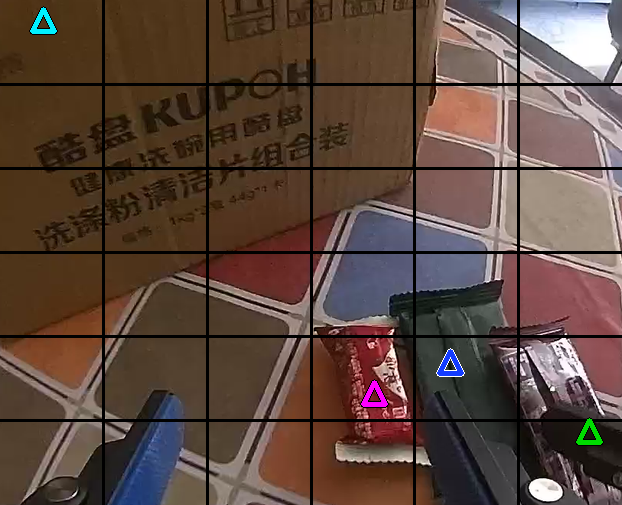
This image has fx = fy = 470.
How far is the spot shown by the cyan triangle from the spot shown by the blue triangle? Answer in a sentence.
I'd say 17.9 centimeters.
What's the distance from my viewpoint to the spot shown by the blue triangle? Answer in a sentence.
The camera is 17.1 centimeters from the spot shown by the blue triangle.
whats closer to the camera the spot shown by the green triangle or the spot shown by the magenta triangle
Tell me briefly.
Looks like the spot shown by the green triangle.
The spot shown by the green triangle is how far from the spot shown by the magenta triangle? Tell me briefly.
About 7.4 centimeters, straight-line.
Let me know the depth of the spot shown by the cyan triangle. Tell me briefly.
Approximately 10.4 centimeters.
